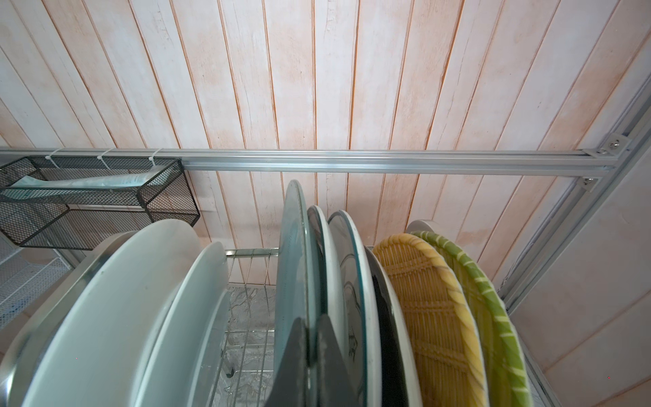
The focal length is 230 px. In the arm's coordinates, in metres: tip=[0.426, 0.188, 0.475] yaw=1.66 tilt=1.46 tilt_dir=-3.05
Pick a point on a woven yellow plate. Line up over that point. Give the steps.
Woven yellow plate: at (441, 327)
Going straight down, the gripper lands at: (313, 330)
Offset right in the image ≈ 0.077 m
Offset up in the image ≈ 0.026 m
Image right, in the arm's axes = (cos(yaw), sin(yaw)) = (cos(1.66), sin(1.66)) = (-0.089, 0.996)
Image up, in the arm's axes = (-sin(yaw), cos(yaw)) = (-0.996, -0.089)
Move = offset right × image right + offset up × image up = 0.077 × (-0.089, 0.996) + 0.026 × (-0.996, -0.089) = (-0.033, 0.074) m
Goal = tip + move = (0.426, 0.188) + (-0.033, 0.074) = (0.393, 0.262) m
Length of the move = √((-0.033)² + 0.074²) = 0.081 m
Lined up to begin with (within 0.02 m)? 0.081 ≥ 0.02, so no
